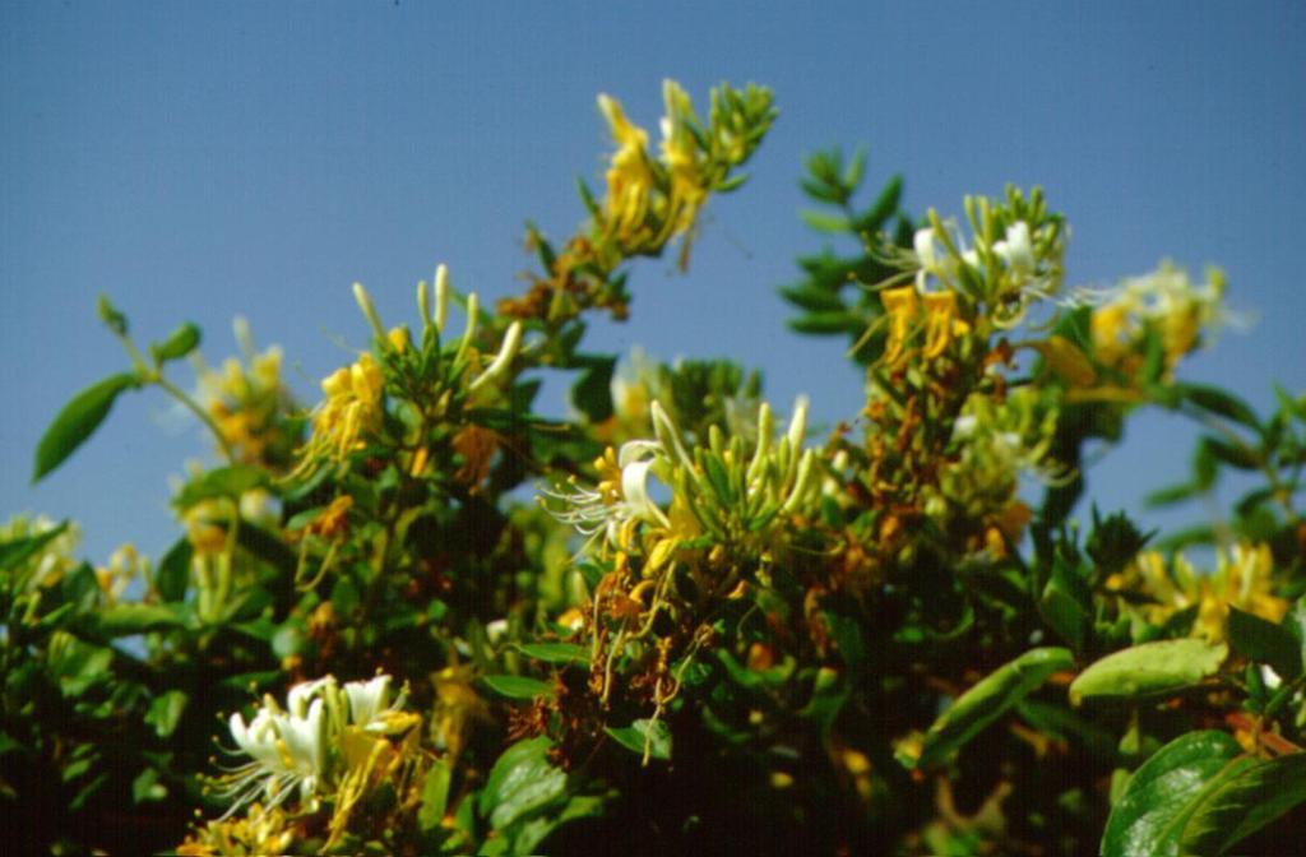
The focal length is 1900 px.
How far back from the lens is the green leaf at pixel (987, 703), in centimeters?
It's about 47.8 cm away.
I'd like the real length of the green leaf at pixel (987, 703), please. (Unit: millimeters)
Around 49 mm long.
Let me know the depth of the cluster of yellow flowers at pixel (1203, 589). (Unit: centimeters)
That's 61.1 cm.
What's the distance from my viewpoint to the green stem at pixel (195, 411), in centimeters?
The camera is 57.9 cm from the green stem at pixel (195, 411).
